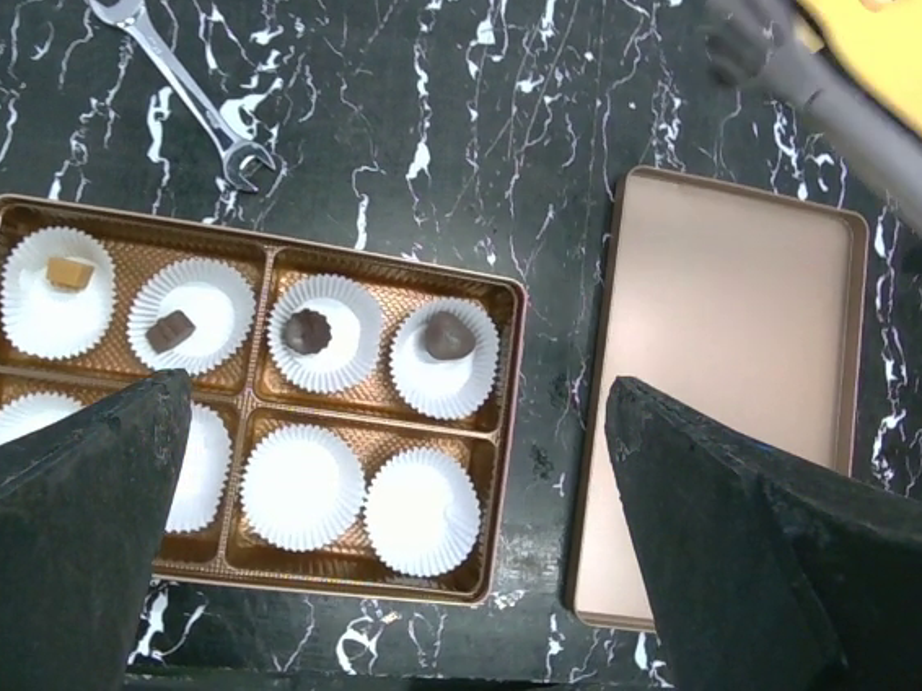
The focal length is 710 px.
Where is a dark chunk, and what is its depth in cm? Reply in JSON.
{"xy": [171, 331], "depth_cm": 43.4}
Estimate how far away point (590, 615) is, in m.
0.479
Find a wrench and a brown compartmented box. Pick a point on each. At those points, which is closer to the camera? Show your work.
Wrench: pixel (243, 154), depth ≈ 47.2 cm
Brown compartmented box: pixel (223, 556), depth ≈ 40.1 cm
Compare the depths: 40.1 < 47.2
Closer to the camera: brown compartmented box
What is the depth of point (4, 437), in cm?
40.6
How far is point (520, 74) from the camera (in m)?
0.513
